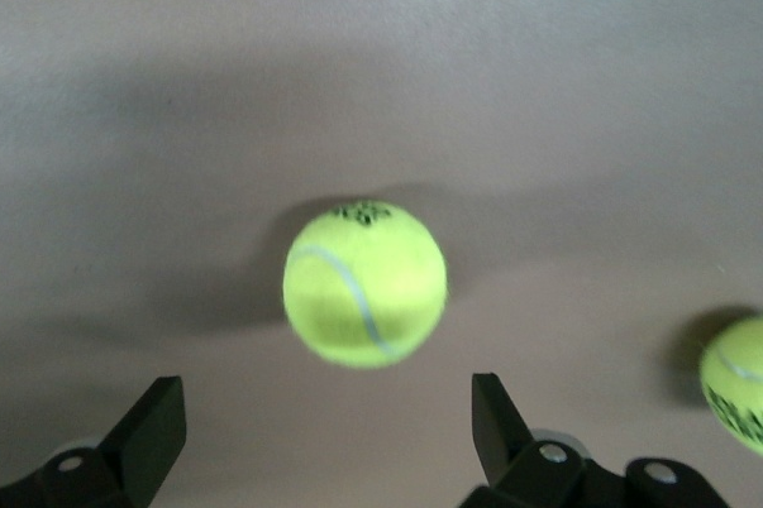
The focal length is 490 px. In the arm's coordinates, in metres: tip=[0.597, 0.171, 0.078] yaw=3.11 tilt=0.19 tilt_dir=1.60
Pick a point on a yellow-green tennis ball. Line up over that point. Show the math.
Yellow-green tennis ball: at (733, 355)
Going straight down, the gripper lands at: (331, 344)
Offset right in the image ~ 0.191 m
Offset up in the image ~ -0.036 m
Image right, in the arm's axes = (cos(yaw), sin(yaw)) = (cos(3.11), sin(3.11)) = (-1.000, 0.032)
Image up, in the arm's axes = (-sin(yaw), cos(yaw)) = (-0.032, -1.000)
Move = offset right * image right + offset up * image up = 0.191 * (-1.000, 0.032) + (-0.036) * (-0.032, -1.000) = (-0.190, 0.042) m
New position = tip + move = (0.597, 0.171) + (-0.190, 0.042) = (0.407, 0.213) m
Distance to move = sqrt((-0.190)**2 + 0.042**2) = 0.195 m
Lined up already (within 0.02 m)? 0.195 >= 0.02, so no
